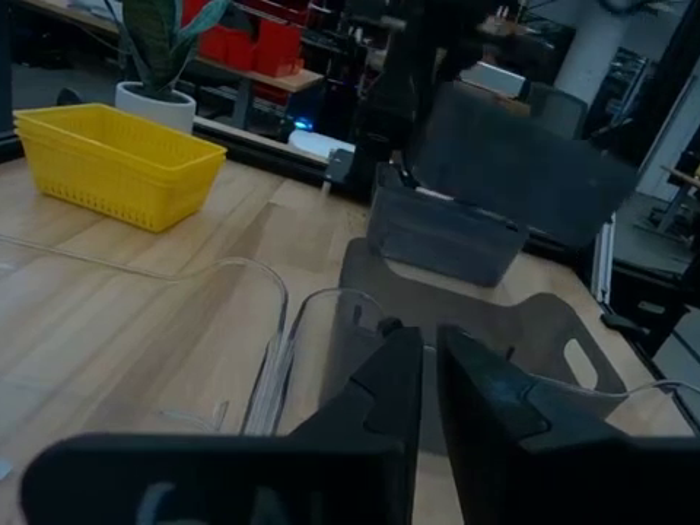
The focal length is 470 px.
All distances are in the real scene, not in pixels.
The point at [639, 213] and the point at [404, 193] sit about 429.8 cm from each other.
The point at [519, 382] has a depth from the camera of 7.2 cm.
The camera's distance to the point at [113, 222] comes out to 46.6 cm.
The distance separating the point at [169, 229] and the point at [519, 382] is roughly 46.4 cm.
